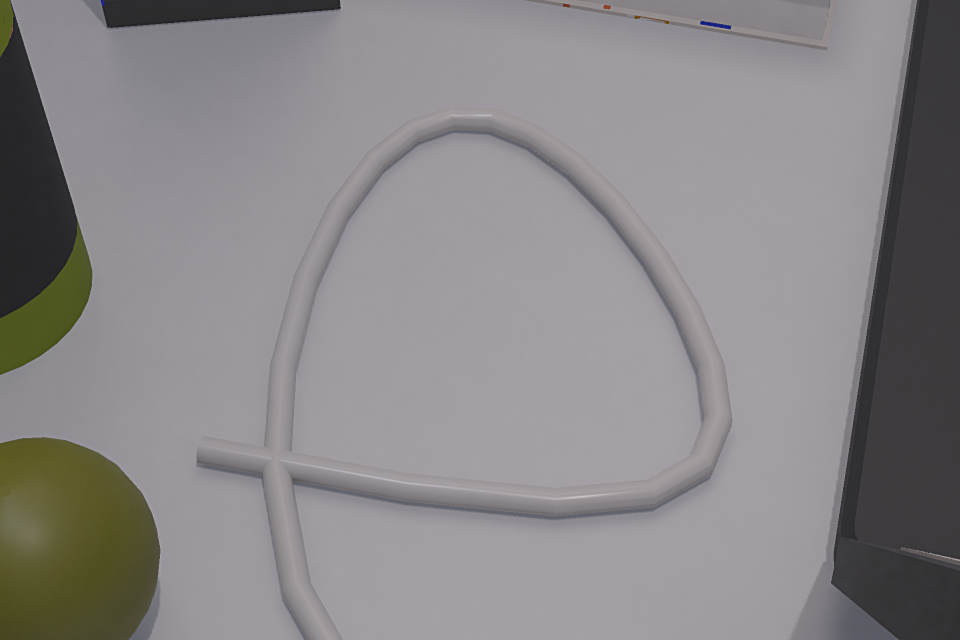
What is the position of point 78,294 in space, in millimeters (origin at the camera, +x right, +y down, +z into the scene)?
(-80, -5, 310)

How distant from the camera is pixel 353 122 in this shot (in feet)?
1.144

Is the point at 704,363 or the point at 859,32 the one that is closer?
the point at 704,363

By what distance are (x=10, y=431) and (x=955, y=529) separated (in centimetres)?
17.3

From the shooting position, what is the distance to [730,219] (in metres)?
0.327

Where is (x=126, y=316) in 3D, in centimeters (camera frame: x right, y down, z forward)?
(-7.1, -0.1, 31.3)

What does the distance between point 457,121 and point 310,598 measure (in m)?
0.122

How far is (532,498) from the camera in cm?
27.7

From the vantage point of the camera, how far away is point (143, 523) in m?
0.249

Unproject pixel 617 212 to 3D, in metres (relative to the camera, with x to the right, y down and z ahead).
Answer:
(0.028, -0.022, 0.323)

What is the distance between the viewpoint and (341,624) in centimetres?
26.7

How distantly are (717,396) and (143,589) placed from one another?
4.35 inches

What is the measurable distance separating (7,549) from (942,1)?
23.8cm

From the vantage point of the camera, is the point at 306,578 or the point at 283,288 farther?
the point at 283,288

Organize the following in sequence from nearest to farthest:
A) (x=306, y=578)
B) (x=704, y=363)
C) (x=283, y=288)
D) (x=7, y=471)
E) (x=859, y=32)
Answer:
(x=7, y=471)
(x=306, y=578)
(x=704, y=363)
(x=283, y=288)
(x=859, y=32)

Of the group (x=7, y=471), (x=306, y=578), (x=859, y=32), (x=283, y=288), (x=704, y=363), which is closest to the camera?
(x=7, y=471)

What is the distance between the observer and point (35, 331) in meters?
0.302

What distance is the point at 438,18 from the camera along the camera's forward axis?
372 millimetres

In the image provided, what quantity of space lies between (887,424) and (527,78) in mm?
125

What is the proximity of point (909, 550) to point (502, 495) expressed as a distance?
2.88 inches

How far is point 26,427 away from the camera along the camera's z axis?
29.6 cm

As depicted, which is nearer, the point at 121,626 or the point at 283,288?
the point at 121,626

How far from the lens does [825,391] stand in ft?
0.977
